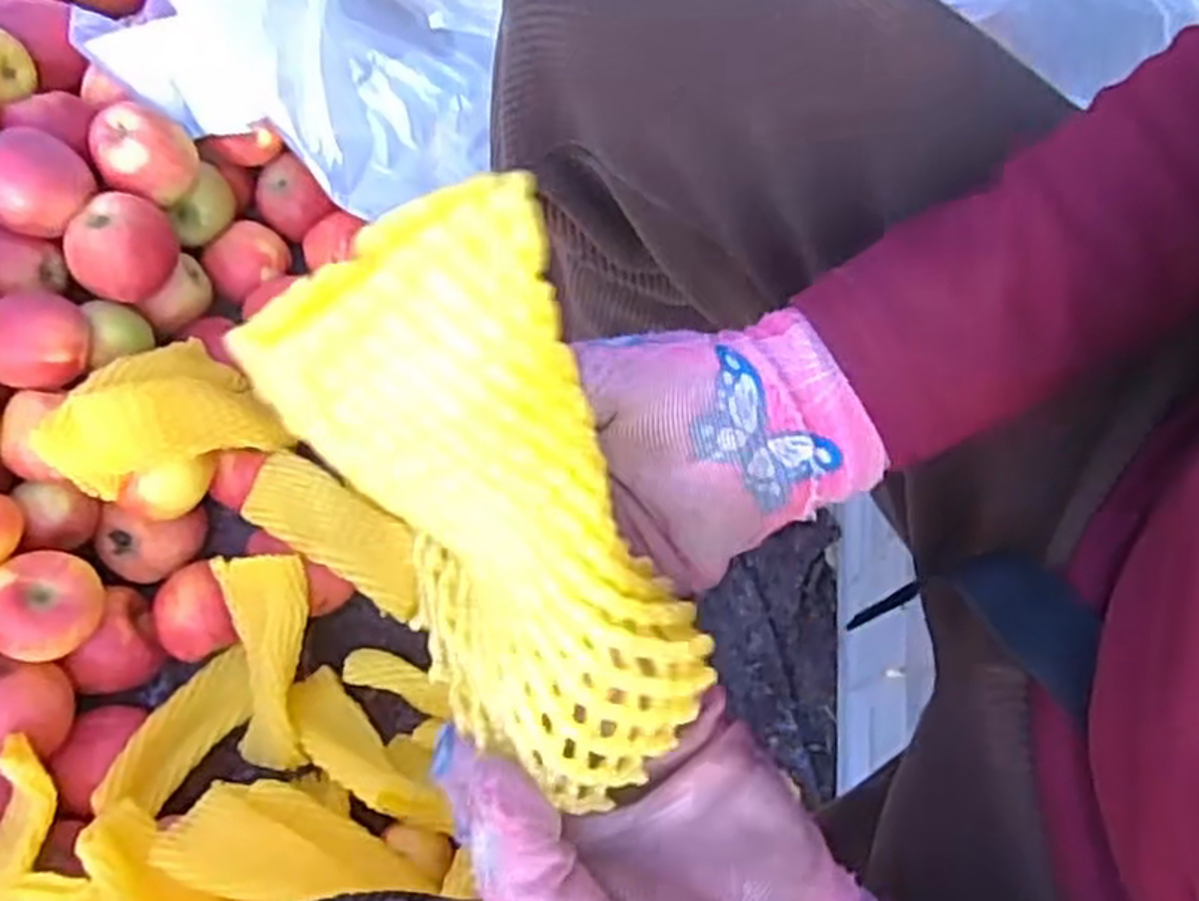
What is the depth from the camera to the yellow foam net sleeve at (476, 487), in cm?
21.6
